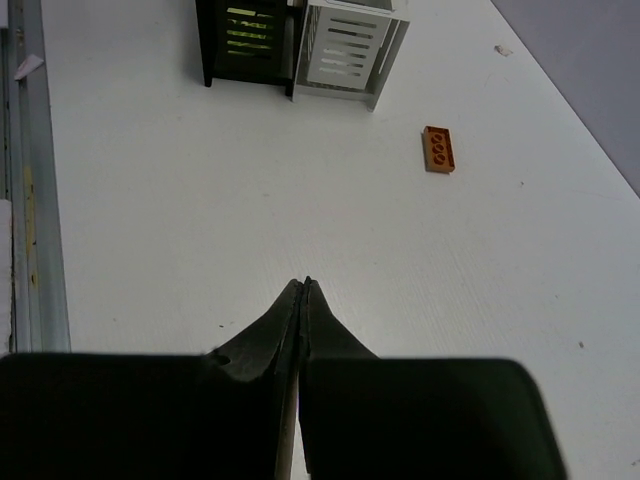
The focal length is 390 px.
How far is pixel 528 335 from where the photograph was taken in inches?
16.20

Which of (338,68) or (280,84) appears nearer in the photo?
(338,68)

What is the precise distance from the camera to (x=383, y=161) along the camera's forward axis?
0.481 metres

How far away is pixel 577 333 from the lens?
0.423 m

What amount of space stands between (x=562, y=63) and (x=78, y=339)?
732mm

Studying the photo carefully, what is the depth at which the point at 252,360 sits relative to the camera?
76 millimetres

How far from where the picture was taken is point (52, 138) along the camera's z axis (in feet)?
1.376

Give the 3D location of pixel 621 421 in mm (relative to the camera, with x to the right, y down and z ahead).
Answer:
(301, 176, 388)

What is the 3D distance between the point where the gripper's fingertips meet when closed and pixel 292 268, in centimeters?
25.0

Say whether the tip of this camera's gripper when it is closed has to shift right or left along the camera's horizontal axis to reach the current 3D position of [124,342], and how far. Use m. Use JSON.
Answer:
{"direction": "left", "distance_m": 0.165}

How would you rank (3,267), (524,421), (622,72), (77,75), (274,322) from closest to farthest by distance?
(524,421)
(274,322)
(3,267)
(77,75)
(622,72)

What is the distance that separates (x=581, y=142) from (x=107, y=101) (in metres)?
0.637

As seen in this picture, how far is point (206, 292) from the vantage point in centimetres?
37.3

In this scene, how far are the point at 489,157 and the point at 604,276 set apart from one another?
20.0 cm

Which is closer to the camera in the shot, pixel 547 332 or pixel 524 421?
pixel 524 421

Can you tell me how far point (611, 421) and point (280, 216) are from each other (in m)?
0.394

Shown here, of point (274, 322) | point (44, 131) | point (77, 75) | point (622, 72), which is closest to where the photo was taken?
point (274, 322)

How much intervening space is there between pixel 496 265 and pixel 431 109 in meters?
0.235

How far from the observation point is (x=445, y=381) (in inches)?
1.30

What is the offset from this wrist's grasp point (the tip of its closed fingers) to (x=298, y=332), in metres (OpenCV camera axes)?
(0.001, 0.005, -0.052)

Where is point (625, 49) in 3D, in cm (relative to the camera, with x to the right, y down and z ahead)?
(40.2, -25.9, 51.2)

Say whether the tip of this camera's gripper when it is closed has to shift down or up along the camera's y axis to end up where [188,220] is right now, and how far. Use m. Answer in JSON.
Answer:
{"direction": "up", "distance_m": 0.043}

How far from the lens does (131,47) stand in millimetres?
494

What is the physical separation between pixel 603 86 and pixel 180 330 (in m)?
0.637

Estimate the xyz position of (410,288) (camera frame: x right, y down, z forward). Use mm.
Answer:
(95, 45, 412)

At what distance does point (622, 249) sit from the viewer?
487mm
